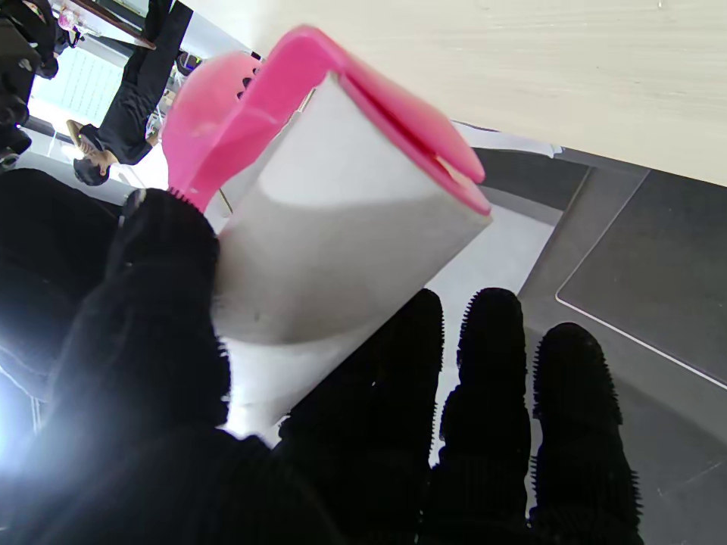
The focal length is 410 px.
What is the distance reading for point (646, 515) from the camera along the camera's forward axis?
1.200 feet

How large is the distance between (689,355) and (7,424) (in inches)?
143.03

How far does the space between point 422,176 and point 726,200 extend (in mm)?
475

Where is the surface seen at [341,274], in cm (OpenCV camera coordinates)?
(-0.5, 0.0, 9.5)

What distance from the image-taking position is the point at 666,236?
433mm

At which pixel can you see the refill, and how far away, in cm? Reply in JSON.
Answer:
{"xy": [335, 250], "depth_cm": 9.2}

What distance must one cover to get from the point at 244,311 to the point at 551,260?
480 mm

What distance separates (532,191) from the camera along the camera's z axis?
56.5 centimetres

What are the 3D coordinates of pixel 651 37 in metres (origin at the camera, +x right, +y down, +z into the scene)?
(0.154, -0.125, 0.225)

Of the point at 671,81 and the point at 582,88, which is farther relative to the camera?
the point at 582,88

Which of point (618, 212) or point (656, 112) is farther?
point (618, 212)

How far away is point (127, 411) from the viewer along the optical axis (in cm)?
5.9

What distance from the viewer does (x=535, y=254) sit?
1.713 feet

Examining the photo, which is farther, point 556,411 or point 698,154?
point 698,154

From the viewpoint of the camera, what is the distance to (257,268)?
0.316 feet

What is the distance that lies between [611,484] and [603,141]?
36.9 centimetres

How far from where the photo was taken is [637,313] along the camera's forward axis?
42.5cm

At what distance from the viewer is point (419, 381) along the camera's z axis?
123 mm
